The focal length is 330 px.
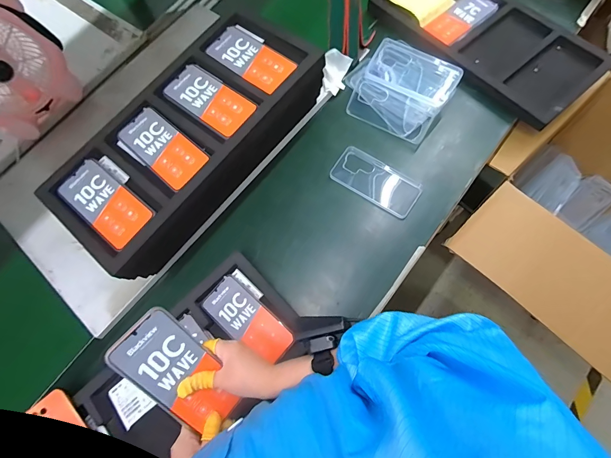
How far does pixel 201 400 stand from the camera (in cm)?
42.1

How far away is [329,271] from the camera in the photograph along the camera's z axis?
24.92 inches

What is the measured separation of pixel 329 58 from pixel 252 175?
0.967 feet

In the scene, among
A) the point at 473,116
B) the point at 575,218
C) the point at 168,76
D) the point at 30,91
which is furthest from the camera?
the point at 575,218

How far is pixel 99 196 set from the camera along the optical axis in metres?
0.531

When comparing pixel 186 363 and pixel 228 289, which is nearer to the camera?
pixel 186 363

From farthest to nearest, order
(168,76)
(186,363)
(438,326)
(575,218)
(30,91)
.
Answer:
(575,218) > (30,91) > (168,76) > (186,363) > (438,326)

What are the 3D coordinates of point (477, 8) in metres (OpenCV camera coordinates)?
(0.382, -0.492, 0.745)

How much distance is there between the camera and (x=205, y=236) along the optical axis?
66.8cm

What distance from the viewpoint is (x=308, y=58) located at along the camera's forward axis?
0.555m

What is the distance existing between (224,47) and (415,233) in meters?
0.486

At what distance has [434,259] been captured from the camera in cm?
132.7

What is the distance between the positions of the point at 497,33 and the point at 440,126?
25.1cm

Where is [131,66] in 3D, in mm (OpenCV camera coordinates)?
(-431, -402, 829)

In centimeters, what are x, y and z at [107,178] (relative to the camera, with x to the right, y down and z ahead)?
(-31.9, -8.1, 53.8)

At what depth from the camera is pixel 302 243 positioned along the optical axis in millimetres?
648

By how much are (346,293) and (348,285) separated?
0.047 ft

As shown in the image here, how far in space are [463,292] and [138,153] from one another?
3.989 feet

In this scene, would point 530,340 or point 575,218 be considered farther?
point 530,340

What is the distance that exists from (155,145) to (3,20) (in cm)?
43.7

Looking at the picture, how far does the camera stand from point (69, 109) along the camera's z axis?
81.0 centimetres

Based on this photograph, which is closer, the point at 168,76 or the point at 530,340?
the point at 168,76

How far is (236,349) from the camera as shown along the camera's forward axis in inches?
17.04
